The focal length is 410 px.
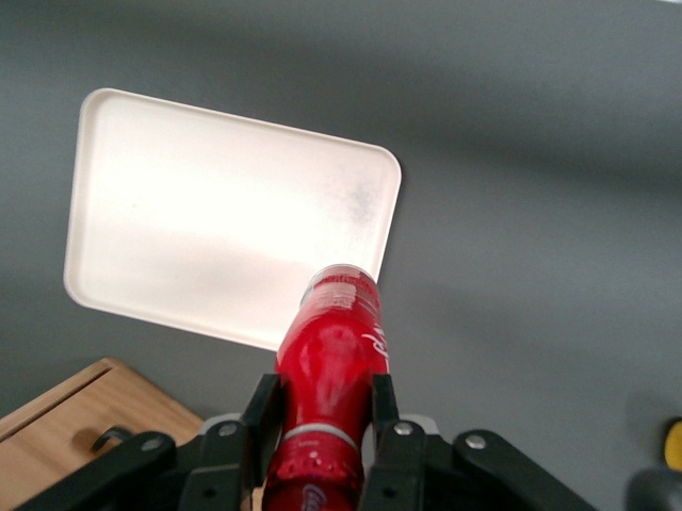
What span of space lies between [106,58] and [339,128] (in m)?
0.28

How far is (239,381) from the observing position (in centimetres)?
53.1

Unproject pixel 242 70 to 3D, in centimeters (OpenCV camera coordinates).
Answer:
(-11.9, -21.3, 46.9)

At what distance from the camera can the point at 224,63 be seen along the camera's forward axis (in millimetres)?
469

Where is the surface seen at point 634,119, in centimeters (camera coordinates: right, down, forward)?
(32.5, -15.4, 45.8)

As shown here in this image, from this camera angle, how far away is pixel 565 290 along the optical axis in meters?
0.49

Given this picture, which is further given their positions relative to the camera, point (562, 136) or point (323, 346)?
point (562, 136)

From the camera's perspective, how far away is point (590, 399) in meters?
0.51

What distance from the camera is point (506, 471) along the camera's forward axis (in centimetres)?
9.0

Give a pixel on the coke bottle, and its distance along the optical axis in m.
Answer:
(333, 357), 0.157 m

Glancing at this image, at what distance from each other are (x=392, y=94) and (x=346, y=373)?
1.284 feet

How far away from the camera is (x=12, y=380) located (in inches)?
21.47

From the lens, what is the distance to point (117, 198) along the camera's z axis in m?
0.50

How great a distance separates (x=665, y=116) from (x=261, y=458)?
0.55m

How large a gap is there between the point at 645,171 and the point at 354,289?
430 mm

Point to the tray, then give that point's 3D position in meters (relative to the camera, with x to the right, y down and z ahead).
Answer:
(214, 217), at (-0.159, -0.046, 0.498)

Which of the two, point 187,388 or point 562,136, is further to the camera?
point 187,388

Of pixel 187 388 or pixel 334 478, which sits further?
pixel 187 388

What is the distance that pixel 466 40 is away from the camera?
45.3 centimetres
